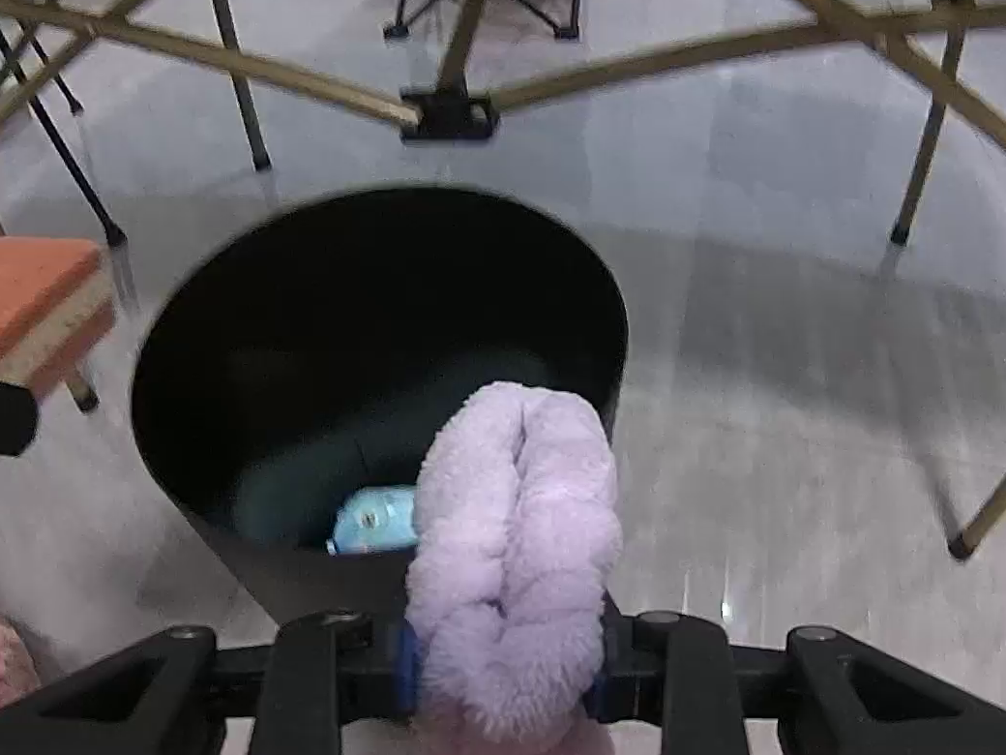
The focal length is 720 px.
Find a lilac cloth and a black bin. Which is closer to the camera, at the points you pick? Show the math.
Lilac cloth: pixel (517, 527), depth ≈ 12.2 cm
Black bin: pixel (303, 374), depth ≈ 42.6 cm
Compare the depths: 12.2 < 42.6
Answer: lilac cloth
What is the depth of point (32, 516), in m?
0.567
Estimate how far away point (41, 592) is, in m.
0.519
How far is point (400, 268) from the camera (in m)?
0.399
